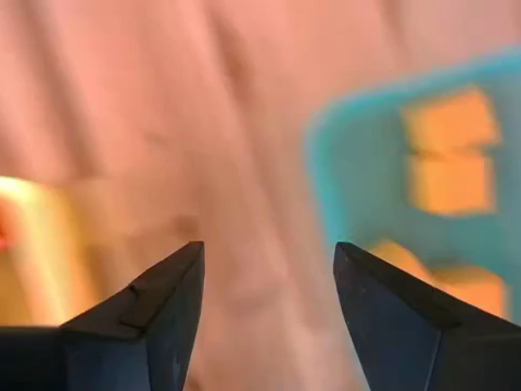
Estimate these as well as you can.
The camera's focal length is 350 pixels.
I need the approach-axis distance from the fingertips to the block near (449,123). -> Approximately 9 centimetres.
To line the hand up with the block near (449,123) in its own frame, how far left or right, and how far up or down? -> The alignment correction needed for the block near (449,123) in gripper coordinates is 10 centimetres to the right and 3 centimetres up.
